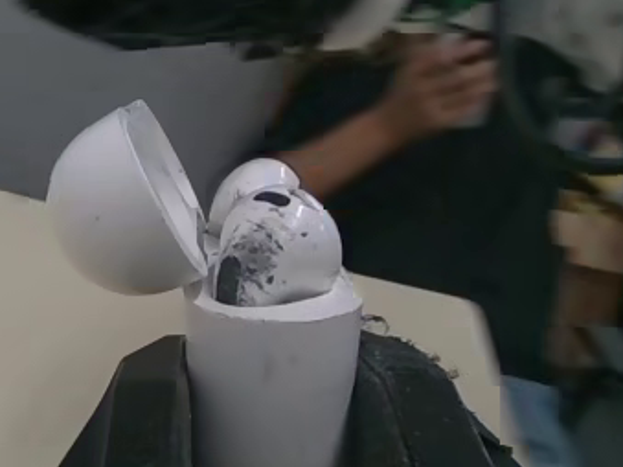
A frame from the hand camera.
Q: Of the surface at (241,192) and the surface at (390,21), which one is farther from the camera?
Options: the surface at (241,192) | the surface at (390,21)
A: the surface at (390,21)
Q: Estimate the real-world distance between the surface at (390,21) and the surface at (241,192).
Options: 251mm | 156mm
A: 156mm
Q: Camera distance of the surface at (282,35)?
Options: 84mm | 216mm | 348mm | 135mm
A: 216mm
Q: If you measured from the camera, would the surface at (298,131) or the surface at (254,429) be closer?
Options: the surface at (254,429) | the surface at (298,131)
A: the surface at (254,429)
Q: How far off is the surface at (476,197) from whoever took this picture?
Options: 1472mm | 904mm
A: 904mm
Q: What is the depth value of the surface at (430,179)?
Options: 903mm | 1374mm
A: 903mm
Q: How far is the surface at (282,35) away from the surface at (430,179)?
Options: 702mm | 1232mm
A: 702mm
